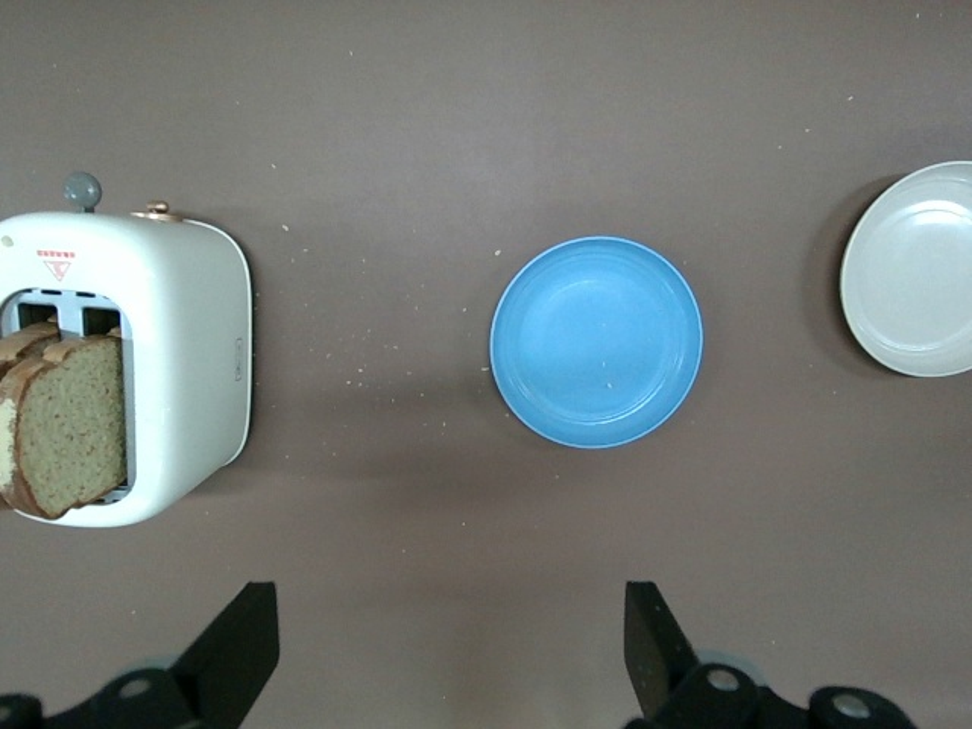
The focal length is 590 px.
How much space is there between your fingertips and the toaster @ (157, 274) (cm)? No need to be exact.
about 34 cm

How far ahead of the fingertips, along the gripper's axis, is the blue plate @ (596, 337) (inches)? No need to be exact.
about 16 in

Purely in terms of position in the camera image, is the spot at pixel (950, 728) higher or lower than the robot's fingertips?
lower

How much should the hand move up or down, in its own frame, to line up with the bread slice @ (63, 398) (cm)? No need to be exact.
up: 3 cm

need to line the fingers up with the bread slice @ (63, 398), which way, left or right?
left

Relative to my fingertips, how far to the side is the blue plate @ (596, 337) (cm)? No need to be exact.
right: 11 cm

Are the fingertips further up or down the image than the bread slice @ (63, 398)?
down

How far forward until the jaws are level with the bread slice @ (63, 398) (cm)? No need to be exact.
about 20 cm

